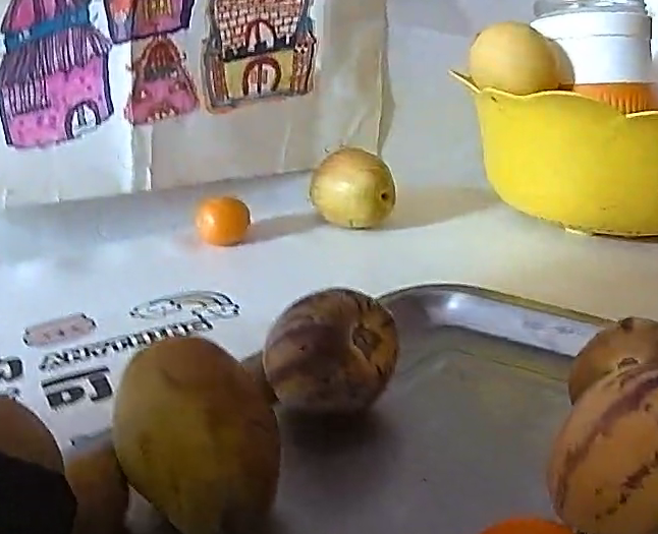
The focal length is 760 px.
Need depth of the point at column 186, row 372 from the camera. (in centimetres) 22.1 cm
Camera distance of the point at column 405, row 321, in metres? 0.361 m
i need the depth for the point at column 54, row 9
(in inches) 17.7 in
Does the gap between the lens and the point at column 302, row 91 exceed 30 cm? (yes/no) Yes
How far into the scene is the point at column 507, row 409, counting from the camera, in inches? 11.3 in
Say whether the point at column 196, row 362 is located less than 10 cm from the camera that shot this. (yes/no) No
